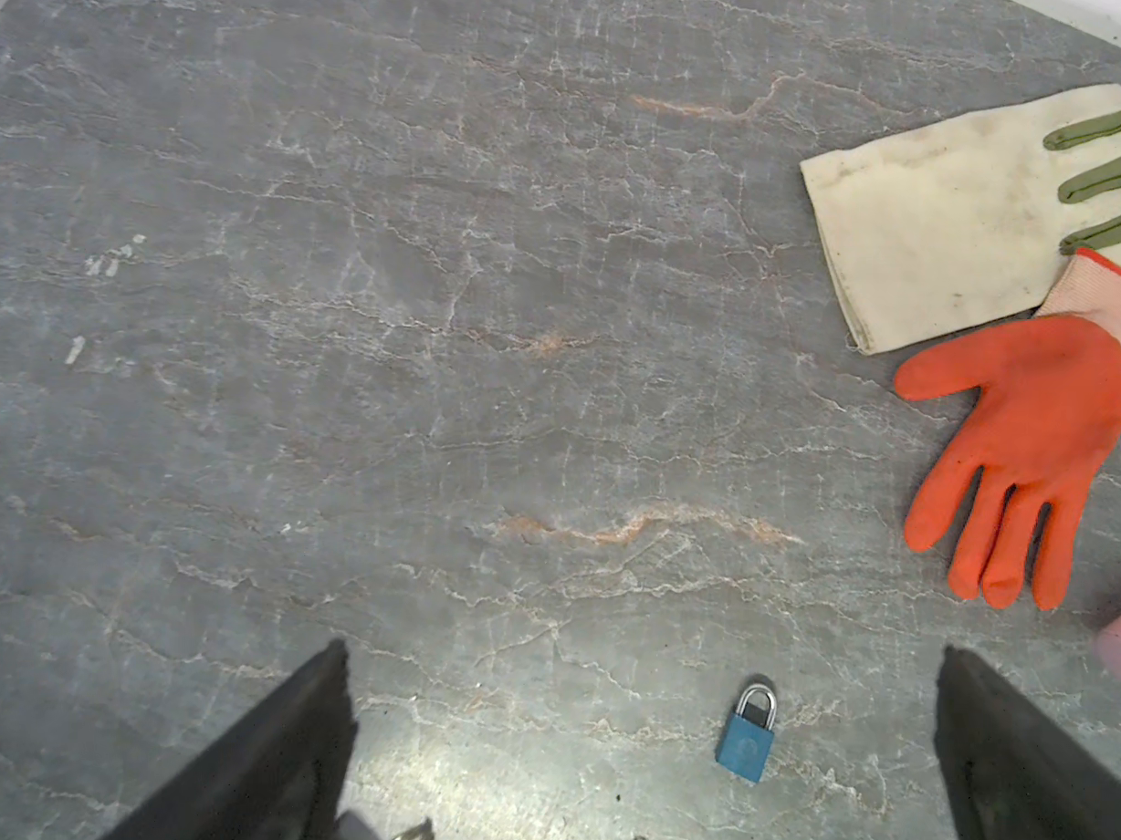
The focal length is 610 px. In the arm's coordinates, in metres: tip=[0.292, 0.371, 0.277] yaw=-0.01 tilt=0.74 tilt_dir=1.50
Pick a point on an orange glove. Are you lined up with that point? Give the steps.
Orange glove: pixel (1049, 368)
Where the gripper would land if it went straight down: (611, 564)
Gap right in the image ≈ 0.263 m
Gap up in the image ≈ 0.103 m
Image right, in the arm's axes = (cos(yaw), sin(yaw)) = (cos(-0.01), sin(-0.01)) = (1.000, -0.010)
Image up, in the arm's axes = (-sin(yaw), cos(yaw)) = (0.010, 1.000)
Move = gap right × image right + gap up × image up = 0.263 × (1.000, -0.010) + 0.103 × (0.010, 1.000) = (0.264, 0.100) m
Target = tip + move = (0.292, 0.371) + (0.264, 0.100) = (0.556, 0.471) m
Distance to move = √(0.264² + 0.100²) = 0.282 m
Lined up (within 0.02 m)? 0.282 ≥ 0.02, so no
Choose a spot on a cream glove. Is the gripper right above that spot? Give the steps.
Cream glove: pixel (958, 209)
Where the gripper would land if it went straight down: (611, 564)
Gap right in the image ≈ 0.226 m
Gap up in the image ≈ 0.204 m
Image right, in the arm's axes = (cos(yaw), sin(yaw)) = (cos(-0.01), sin(-0.01)) = (1.000, -0.010)
Image up, in the arm's axes = (-sin(yaw), cos(yaw)) = (0.010, 1.000)
Move = gap right × image right + gap up × image up = 0.226 × (1.000, -0.010) + 0.204 × (0.010, 1.000) = (0.228, 0.202) m
Target = tip + move = (0.292, 0.371) + (0.228, 0.202) = (0.520, 0.573) m
Distance to move = √(0.228² + 0.202²) = 0.305 m
Lined up (within 0.02 m)? 0.305 ≥ 0.02, so no
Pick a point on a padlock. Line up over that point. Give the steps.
Padlock: pixel (745, 745)
Where the gripper would land if it went straight down: (611, 564)
Gap right in the image ≈ 0.070 m
Gap up in the image ≈ -0.085 m
Image right, in the arm's axes = (cos(yaw), sin(yaw)) = (cos(-0.01), sin(-0.01)) = (1.000, -0.010)
Image up, in the arm's axes = (-sin(yaw), cos(yaw)) = (0.010, 1.000)
Move = gap right × image right + gap up × image up = 0.070 × (1.000, -0.010) + (-0.085) × (0.010, 1.000) = (0.069, -0.086) m
Target = tip + move = (0.292, 0.371) + (0.069, -0.086) = (0.361, 0.285) m
Distance to move = √(0.069² + (-0.086)²) = 0.110 m
Lined up already (within 0.02 m)? 0.110 ≥ 0.02, so no
